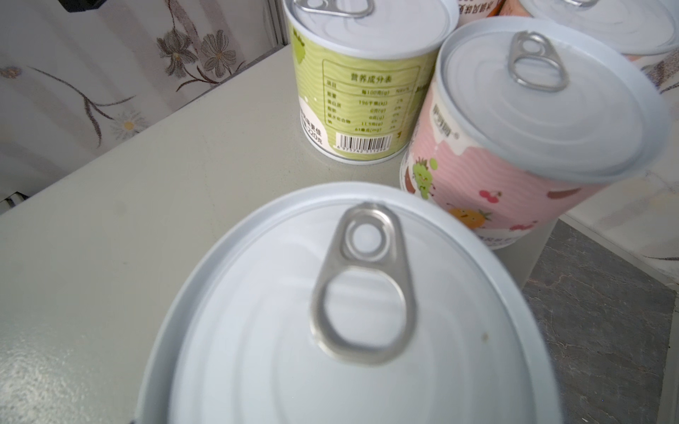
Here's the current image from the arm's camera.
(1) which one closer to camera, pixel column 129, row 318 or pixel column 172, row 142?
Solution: Pixel column 129, row 318 is closer.
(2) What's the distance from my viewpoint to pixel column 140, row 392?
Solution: 0.091 m, roughly.
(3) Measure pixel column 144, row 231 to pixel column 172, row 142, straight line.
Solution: It's about 0.052 m.
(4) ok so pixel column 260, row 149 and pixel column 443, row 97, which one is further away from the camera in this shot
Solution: Pixel column 260, row 149, by depth.
